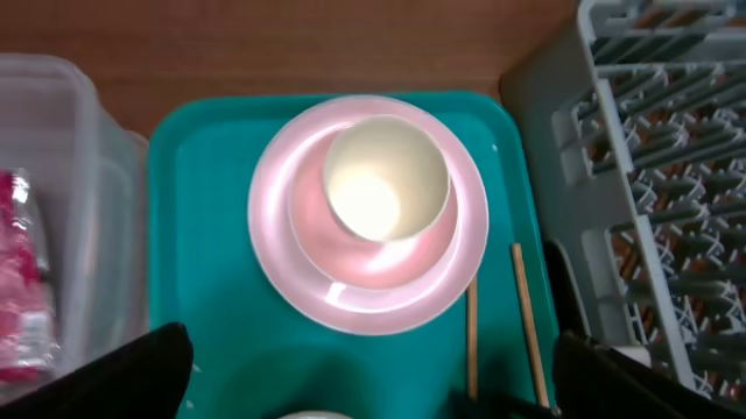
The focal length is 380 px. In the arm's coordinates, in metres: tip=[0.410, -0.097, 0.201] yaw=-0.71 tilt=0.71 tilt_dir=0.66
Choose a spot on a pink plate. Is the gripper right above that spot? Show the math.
Pink plate: at (358, 310)
Spot straight below the gripper: (329, 315)
Gap right in the image ≈ 0.021 m
Gap up in the image ≈ 0.005 m
Image right, in the arm's axes = (cos(yaw), sin(yaw)) = (cos(-0.71), sin(-0.71)) = (0.758, -0.652)
Image up, in the arm's axes = (-sin(yaw), cos(yaw)) = (0.652, 0.758)
Move = gap right × image right + gap up × image up = 0.021 × (0.758, -0.652) + 0.005 × (0.652, 0.758) = (0.019, -0.010) m
New position = tip + move = (0.410, -0.097) + (0.019, -0.010) = (0.429, -0.107) m
Distance to move = √(0.019² + (-0.010)²) = 0.021 m
Lined up (within 0.02 m)? 0.021 ≥ 0.02, so no
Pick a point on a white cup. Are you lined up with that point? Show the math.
White cup: at (387, 178)
Spot straight below the gripper: (329, 315)
Gap right in the image ≈ 0.026 m
Gap up in the image ≈ 0.080 m
Image right, in the arm's axes = (cos(yaw), sin(yaw)) = (cos(-0.71), sin(-0.71)) = (0.758, -0.652)
Image up, in the arm's axes = (-sin(yaw), cos(yaw)) = (0.652, 0.758)
Move = gap right × image right + gap up × image up = 0.026 × (0.758, -0.652) + 0.080 × (0.652, 0.758) = (0.072, 0.044) m
New position = tip + move = (0.410, -0.097) + (0.072, 0.044) = (0.482, -0.053) m
Distance to move = √(0.072² + 0.044²) = 0.084 m
Lined up (within 0.02 m)? 0.084 ≥ 0.02, so no
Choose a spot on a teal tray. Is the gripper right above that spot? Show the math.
Teal tray: at (281, 366)
Spot straight below the gripper: (329, 315)
Gap right in the image ≈ -0.032 m
Gap up in the image ≈ -0.037 m
Image right, in the arm's axes = (cos(yaw), sin(yaw)) = (cos(-0.71), sin(-0.71)) = (0.758, -0.652)
Image up, in the arm's axes = (-sin(yaw), cos(yaw)) = (0.652, 0.758)
Move = gap right × image right + gap up × image up = -0.032 × (0.758, -0.652) + (-0.037) × (0.652, 0.758) = (-0.048, -0.007) m
New position = tip + move = (0.410, -0.097) + (-0.048, -0.007) = (0.362, -0.104) m
Distance to move = √((-0.048)² + (-0.007)²) = 0.049 m
Lined up (within 0.02 m)? 0.049 ≥ 0.02, so no
